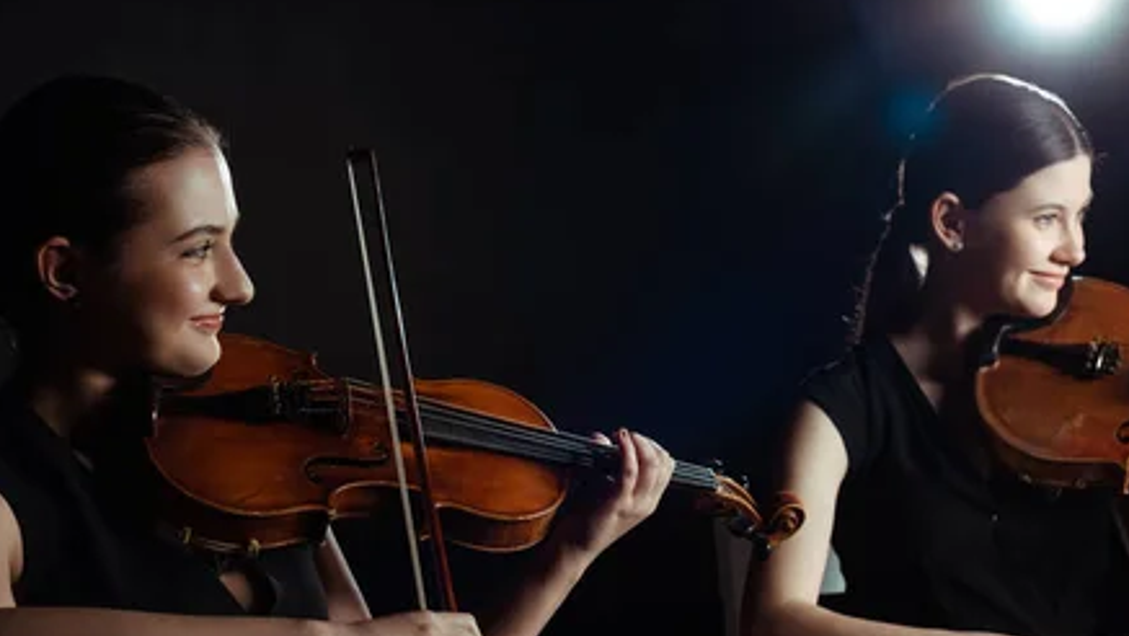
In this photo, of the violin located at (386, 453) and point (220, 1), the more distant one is point (220, 1).
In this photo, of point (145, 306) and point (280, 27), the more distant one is point (280, 27).
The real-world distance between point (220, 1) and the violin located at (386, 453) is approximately 1.9 ft.
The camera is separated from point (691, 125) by 8.6 ft.
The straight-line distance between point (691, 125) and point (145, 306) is 2.9 ft.
